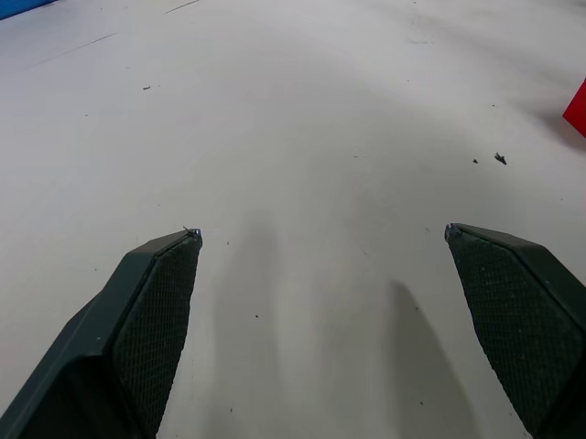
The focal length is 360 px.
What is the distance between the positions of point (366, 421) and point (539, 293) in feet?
0.20

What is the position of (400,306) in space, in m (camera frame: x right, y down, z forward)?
(0.037, 0.029, 0.123)

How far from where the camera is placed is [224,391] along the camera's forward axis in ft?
0.36

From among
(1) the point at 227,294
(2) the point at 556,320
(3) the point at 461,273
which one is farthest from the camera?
(1) the point at 227,294

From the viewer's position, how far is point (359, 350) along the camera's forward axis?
0.12 m

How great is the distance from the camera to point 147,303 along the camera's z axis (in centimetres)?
6.7

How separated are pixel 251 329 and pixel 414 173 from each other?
100 mm

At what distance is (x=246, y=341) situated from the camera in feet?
0.39

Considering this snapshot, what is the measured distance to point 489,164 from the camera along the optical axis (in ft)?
0.55

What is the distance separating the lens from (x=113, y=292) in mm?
65

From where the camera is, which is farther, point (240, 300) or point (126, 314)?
point (240, 300)

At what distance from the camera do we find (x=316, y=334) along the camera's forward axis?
0.392 ft

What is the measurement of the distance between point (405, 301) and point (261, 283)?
5.1 cm

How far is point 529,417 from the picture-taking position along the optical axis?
0.220 ft

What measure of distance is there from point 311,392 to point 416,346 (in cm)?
3.6

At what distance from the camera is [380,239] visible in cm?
14.1

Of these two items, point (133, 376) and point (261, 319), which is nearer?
point (133, 376)

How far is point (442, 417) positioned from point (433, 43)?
0.747 feet

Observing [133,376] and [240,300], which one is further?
[240,300]

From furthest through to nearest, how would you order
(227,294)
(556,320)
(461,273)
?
(227,294), (461,273), (556,320)

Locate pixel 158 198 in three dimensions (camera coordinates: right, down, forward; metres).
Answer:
(-0.061, -0.010, 0.164)

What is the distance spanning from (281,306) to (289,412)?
0.112 feet

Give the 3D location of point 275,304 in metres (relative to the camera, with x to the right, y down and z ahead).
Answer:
(-0.006, 0.029, 0.127)
